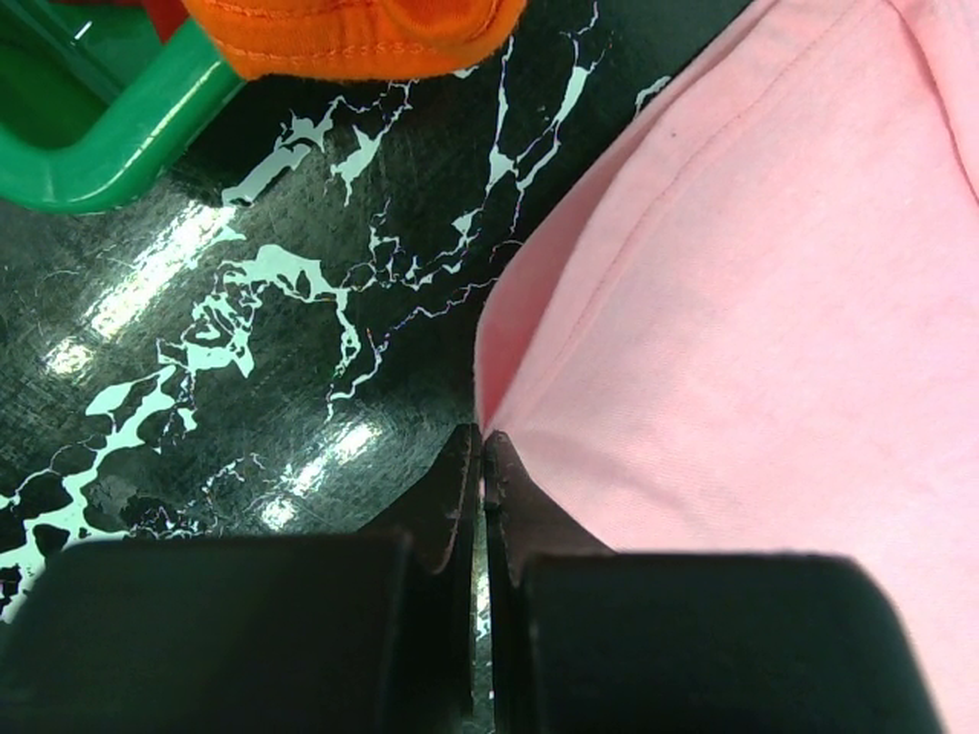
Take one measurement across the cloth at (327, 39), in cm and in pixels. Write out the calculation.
True size ≈ 5.0 cm
Edges: (213, 39), (504, 39)
Size in the image = 504 - 213 = 291 px
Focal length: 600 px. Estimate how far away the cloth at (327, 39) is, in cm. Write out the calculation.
Distance from the camera = focal length * true size / size in the image = 600 * 5.0 / 291 = 10.3 cm
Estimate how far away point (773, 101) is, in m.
0.187
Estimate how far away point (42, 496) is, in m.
0.185
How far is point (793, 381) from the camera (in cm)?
21.8
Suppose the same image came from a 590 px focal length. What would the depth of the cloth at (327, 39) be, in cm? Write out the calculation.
Distance from the camera = focal length * true size / size in the image = 590 * 5.0 / 291 = 10.1 cm
